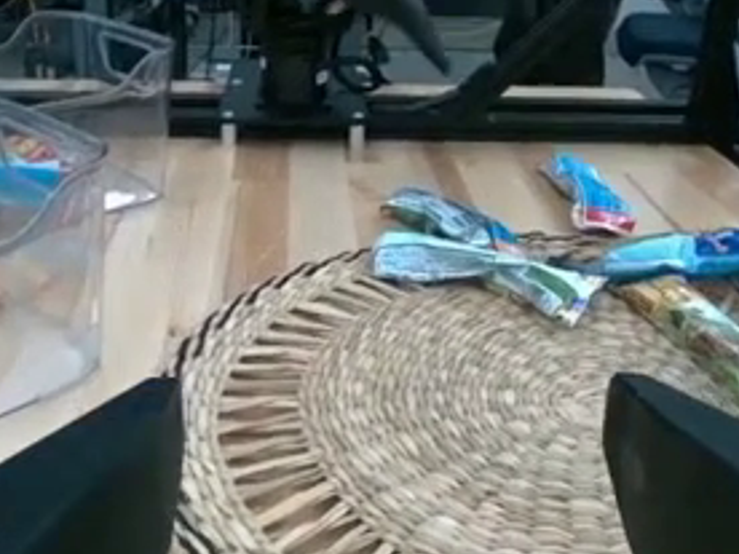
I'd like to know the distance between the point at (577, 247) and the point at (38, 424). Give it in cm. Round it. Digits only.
30
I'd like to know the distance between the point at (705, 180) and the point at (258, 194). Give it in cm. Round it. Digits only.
35
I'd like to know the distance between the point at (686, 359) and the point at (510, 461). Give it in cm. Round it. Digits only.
13
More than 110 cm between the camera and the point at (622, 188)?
No
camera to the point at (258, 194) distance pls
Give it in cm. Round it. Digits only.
62
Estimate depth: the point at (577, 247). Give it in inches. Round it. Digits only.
20
